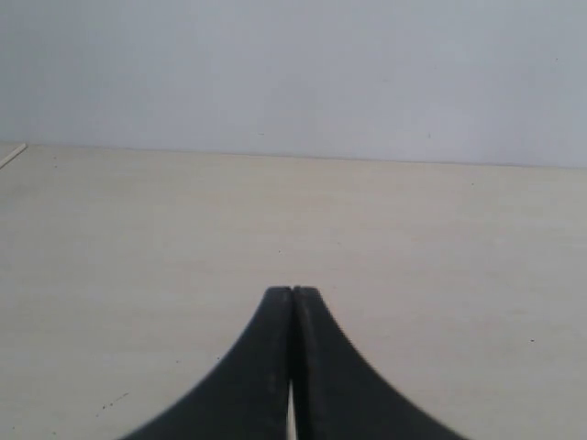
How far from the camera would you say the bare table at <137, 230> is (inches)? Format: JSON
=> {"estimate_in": 19.7}
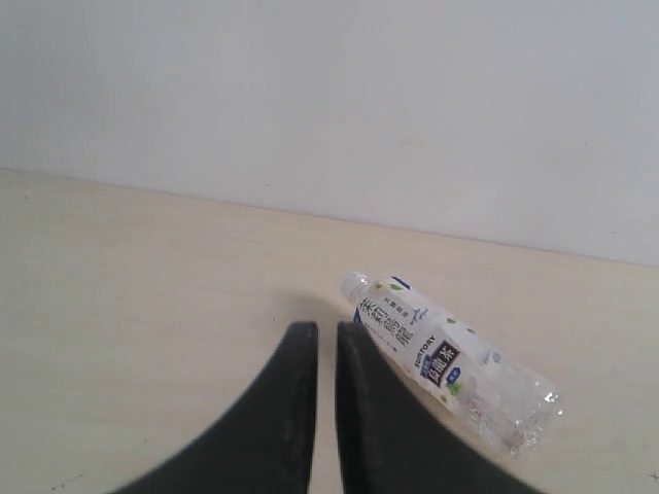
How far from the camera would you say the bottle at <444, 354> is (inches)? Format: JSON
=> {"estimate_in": 15.4}
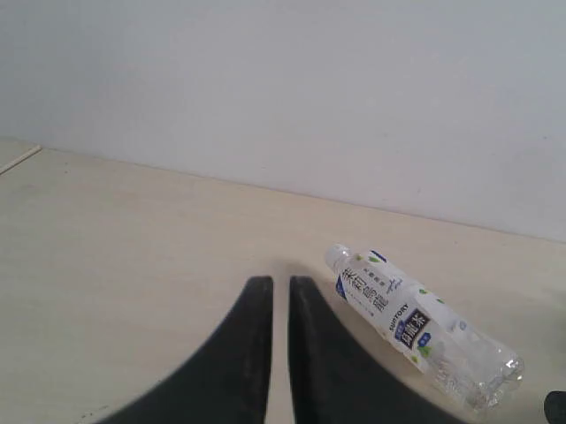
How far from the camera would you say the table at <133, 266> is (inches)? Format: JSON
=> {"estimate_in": 18.4}
